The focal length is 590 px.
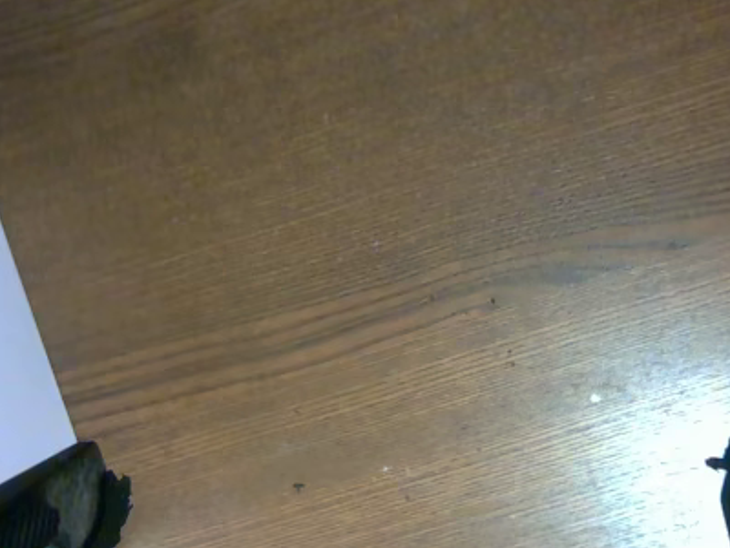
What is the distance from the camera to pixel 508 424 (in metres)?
0.292

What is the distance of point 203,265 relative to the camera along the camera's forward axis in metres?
0.285

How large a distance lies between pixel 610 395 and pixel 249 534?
0.635 feet

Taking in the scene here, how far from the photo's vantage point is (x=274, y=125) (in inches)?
10.85

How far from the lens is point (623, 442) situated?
292 mm

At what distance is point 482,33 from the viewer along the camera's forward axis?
268 millimetres

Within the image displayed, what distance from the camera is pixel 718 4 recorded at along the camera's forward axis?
0.862 feet

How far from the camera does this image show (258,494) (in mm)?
300

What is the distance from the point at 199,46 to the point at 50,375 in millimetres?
170

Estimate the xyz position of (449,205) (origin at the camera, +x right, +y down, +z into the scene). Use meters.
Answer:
(0.040, -0.032, 0.278)

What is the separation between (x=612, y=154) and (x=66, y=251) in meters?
0.262

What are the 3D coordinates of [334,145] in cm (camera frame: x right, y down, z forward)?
(-1.4, -6.0, 27.6)

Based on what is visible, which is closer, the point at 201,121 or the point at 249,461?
the point at 201,121

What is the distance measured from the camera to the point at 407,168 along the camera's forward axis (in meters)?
0.277

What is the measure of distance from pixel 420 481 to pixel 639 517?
0.114 meters

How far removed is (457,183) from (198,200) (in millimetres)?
122

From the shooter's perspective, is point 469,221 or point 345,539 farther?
point 345,539

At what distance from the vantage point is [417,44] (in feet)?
0.883

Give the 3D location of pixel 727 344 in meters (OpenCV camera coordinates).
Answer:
(0.179, 0.035, 0.284)

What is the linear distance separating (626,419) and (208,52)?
10.52 inches

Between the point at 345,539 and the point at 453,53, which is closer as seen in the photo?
the point at 453,53
